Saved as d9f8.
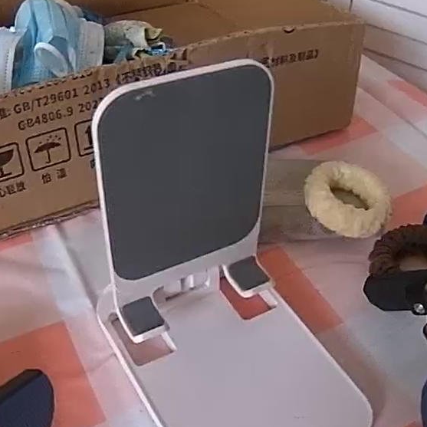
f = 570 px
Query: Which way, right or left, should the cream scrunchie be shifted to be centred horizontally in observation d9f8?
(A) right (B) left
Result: B
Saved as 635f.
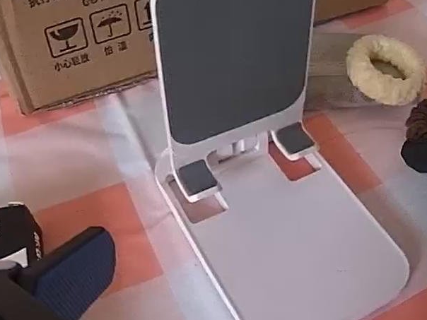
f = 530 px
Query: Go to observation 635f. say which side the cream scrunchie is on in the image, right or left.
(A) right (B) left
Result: A
